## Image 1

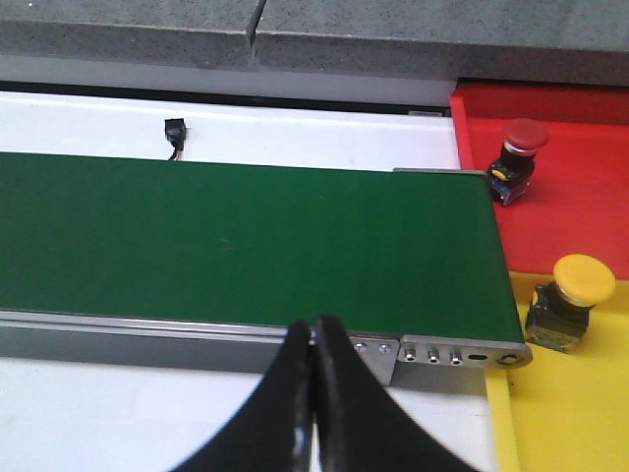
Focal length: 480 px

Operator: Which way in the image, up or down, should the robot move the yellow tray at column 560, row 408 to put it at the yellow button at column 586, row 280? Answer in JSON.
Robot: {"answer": "up"}
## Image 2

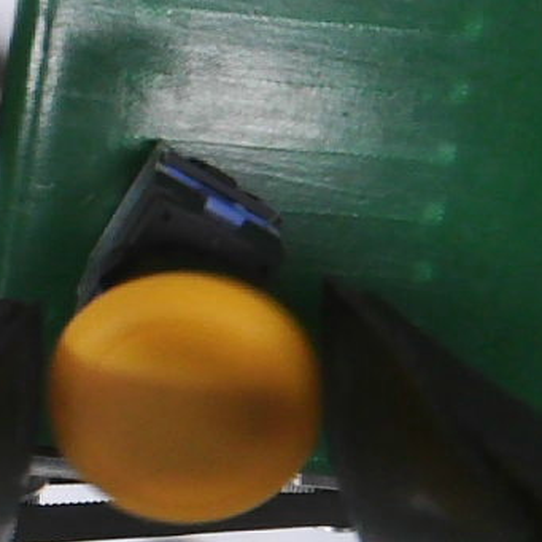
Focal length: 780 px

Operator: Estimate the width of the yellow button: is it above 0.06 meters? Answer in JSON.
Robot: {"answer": false}
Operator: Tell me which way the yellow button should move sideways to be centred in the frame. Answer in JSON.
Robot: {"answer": "right"}
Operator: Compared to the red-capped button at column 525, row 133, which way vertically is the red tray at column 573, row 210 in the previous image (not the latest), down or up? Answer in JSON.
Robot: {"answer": "down"}
